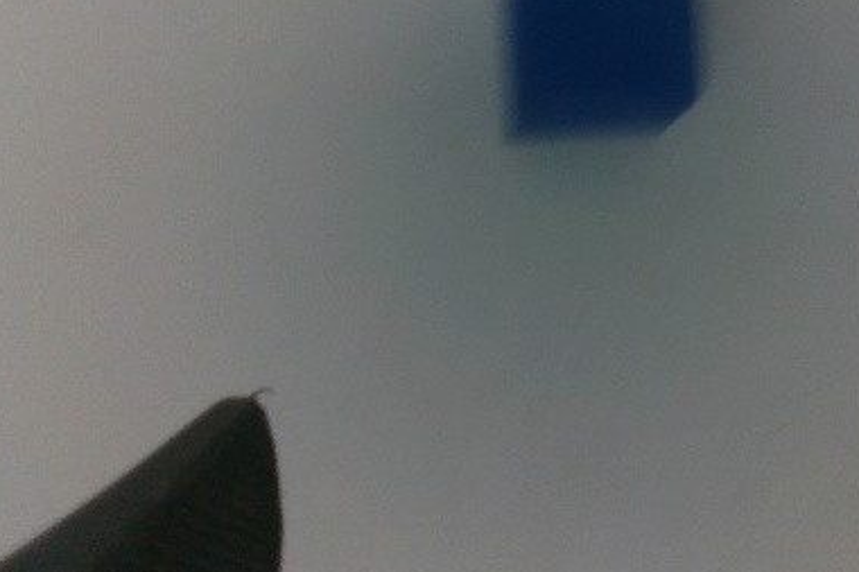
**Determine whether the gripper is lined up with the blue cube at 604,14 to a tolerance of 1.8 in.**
yes

